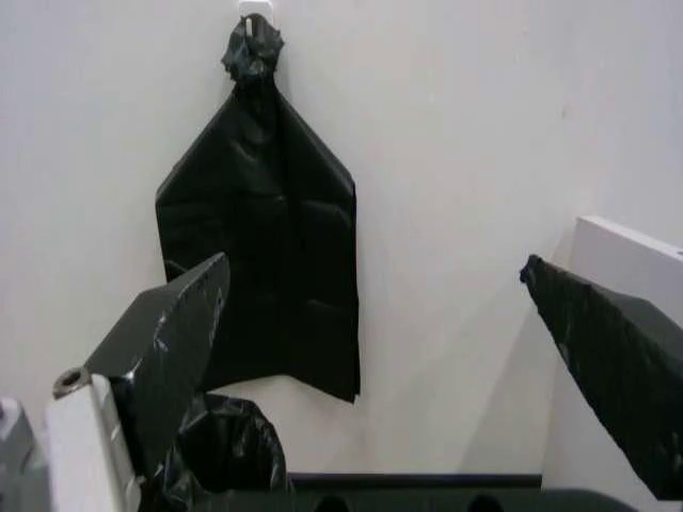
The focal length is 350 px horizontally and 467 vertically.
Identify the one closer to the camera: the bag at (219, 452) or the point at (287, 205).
the bag at (219, 452)

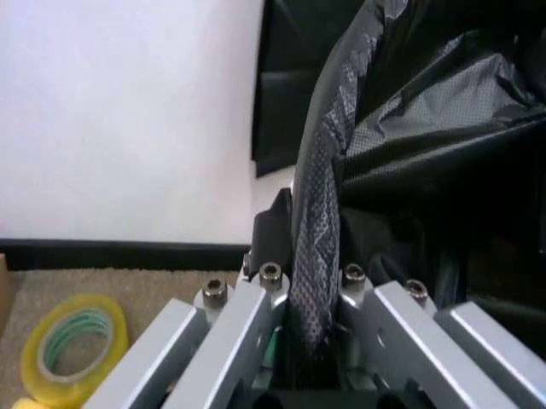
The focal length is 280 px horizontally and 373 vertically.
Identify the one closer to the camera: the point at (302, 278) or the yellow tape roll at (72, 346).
the point at (302, 278)

